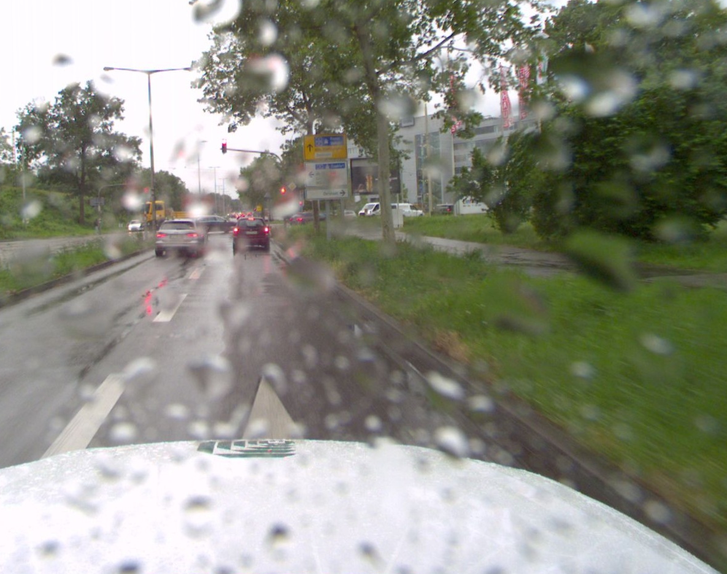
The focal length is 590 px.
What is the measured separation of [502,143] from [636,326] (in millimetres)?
23543

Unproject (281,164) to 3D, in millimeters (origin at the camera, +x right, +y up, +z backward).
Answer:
(-4343, 6269, -30232)

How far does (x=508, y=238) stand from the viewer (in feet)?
80.0

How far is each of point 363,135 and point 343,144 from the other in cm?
94

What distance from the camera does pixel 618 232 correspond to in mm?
18962

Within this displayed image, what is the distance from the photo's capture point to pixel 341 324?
1082 inches

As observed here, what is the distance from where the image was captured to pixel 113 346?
21.7ft

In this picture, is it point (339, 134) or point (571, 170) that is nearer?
point (571, 170)

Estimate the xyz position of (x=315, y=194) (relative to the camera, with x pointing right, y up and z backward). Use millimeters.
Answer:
(-2348, 4155, -26726)

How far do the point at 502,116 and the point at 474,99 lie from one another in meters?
29.6

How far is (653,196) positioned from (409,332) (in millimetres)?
12862

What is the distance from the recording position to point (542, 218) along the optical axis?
73.7ft

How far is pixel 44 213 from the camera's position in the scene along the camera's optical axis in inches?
2753

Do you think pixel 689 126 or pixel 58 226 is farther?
pixel 58 226

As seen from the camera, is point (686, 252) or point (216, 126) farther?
point (216, 126)

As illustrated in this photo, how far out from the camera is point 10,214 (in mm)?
57468

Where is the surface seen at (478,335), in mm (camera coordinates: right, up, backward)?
(1007, -419, -6101)

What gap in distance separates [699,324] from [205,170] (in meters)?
22.9

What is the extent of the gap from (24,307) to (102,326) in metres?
2.47

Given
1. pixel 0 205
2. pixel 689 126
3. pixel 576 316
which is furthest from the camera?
pixel 0 205

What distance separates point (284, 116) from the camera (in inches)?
1184

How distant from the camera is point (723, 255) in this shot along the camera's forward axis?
1620cm

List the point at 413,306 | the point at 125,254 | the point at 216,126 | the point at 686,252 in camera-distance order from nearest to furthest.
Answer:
the point at 413,306 → the point at 686,252 → the point at 125,254 → the point at 216,126
